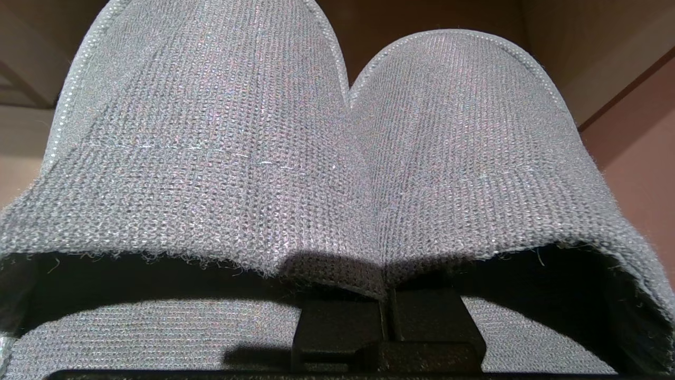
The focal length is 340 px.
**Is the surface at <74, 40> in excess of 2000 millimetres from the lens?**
no

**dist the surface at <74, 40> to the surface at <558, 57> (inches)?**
It's about 45.5 inches.

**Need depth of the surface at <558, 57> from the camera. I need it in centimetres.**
The depth is 79.0 centimetres.

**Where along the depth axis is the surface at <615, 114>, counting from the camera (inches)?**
That's 24.9 inches.

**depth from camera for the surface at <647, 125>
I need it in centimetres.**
Somewhere near 56.5 centimetres.

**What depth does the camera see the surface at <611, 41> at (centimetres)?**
I'd estimate 63.4 centimetres.

